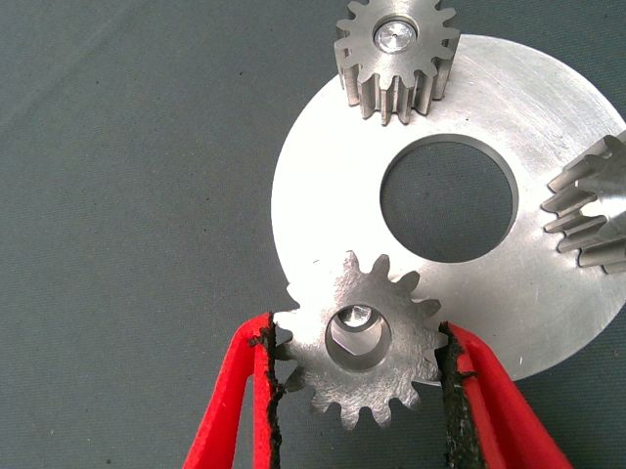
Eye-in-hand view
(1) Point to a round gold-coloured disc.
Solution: round gold-coloured disc not found
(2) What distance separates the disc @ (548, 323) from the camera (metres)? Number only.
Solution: 0.129
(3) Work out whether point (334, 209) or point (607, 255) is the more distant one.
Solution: point (334, 209)
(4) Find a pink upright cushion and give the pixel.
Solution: not in frame
